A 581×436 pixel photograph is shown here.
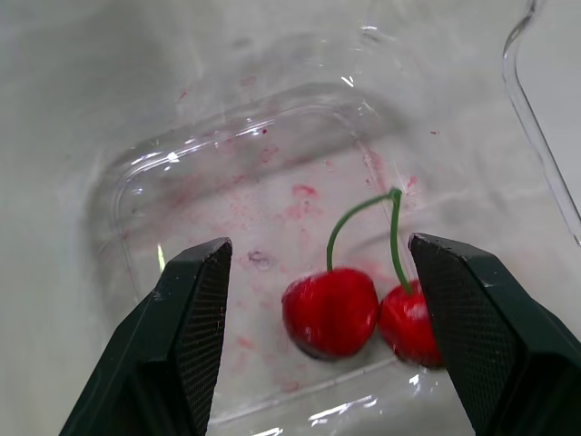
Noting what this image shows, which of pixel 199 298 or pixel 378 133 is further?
pixel 378 133

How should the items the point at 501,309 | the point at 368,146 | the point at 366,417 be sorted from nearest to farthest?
the point at 501,309 → the point at 366,417 → the point at 368,146

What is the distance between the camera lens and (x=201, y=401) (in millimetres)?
69

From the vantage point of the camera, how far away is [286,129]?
152 mm

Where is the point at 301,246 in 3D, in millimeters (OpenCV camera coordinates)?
(4, 11, 145)

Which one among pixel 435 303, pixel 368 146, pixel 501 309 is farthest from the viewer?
pixel 368 146

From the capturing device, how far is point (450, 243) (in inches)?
3.50

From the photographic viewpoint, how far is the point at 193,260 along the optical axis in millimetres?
77

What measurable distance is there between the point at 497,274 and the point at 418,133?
0.303 feet

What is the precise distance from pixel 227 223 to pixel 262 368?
0.059 metres

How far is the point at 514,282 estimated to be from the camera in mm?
68

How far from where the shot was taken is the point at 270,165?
15.0cm

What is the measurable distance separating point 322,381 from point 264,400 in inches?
0.93

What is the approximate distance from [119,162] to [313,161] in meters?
0.083

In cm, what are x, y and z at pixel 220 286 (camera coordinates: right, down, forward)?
(-1.7, 1.6, 8.7)

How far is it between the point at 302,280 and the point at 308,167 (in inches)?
1.86

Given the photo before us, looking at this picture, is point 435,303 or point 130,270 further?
point 130,270

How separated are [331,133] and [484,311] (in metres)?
0.103

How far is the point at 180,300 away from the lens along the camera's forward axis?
0.218ft

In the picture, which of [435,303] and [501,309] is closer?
[501,309]

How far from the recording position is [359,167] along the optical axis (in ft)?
0.494

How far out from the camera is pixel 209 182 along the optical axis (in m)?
0.149

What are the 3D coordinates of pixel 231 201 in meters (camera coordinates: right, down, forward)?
(-0.025, -0.007, 0.149)
